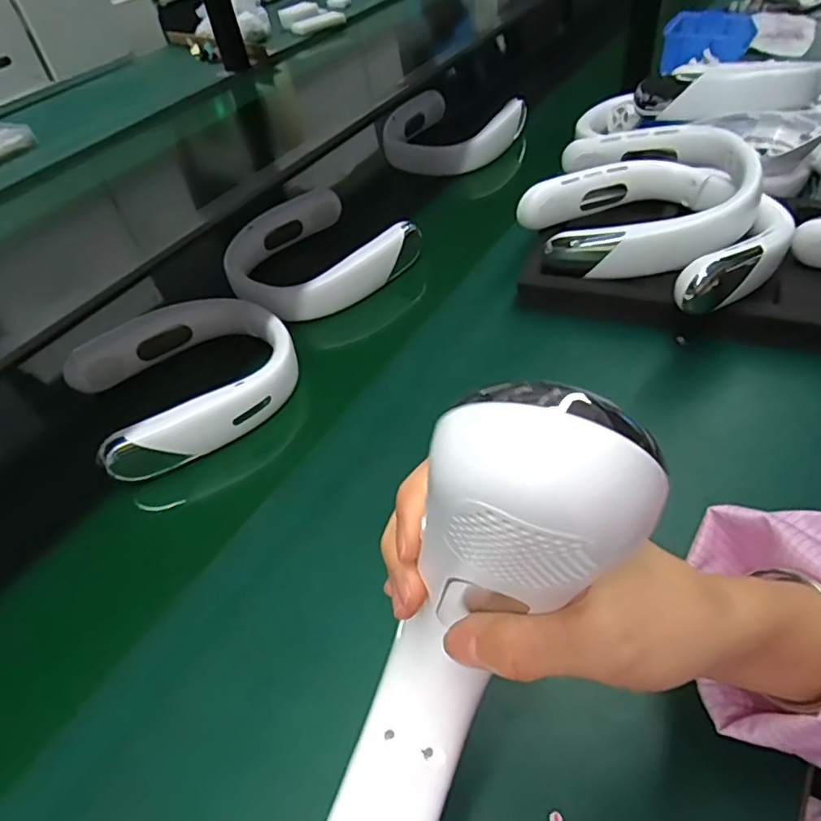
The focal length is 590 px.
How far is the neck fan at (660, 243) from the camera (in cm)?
58.3
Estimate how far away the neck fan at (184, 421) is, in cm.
57.3
